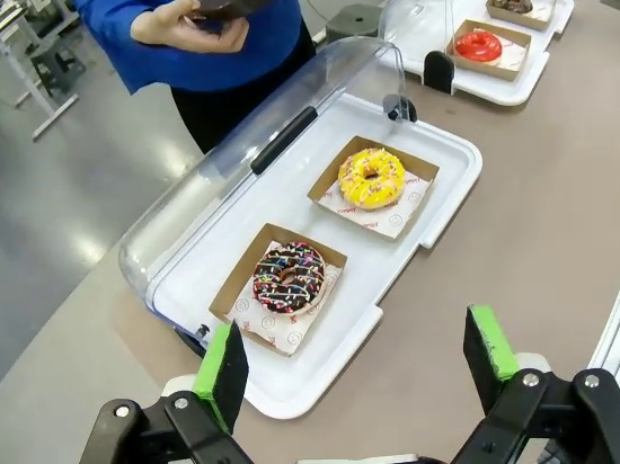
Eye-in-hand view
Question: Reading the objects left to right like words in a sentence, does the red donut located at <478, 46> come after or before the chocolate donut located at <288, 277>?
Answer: after

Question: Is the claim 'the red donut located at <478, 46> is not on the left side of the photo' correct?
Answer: yes

